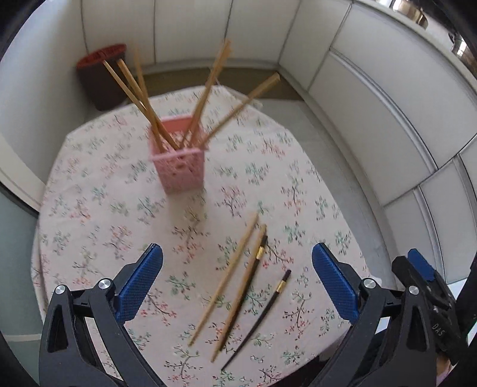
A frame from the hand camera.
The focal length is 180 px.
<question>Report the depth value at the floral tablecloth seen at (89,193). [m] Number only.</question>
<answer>0.258</answer>
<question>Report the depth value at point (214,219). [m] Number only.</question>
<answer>0.287</answer>
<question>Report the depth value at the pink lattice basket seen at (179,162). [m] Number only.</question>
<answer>0.231</answer>
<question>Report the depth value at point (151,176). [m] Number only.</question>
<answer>0.300</answer>
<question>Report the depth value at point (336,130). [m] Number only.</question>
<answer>0.778</answer>
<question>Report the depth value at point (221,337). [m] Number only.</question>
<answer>0.206</answer>
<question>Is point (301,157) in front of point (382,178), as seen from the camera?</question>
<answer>yep</answer>
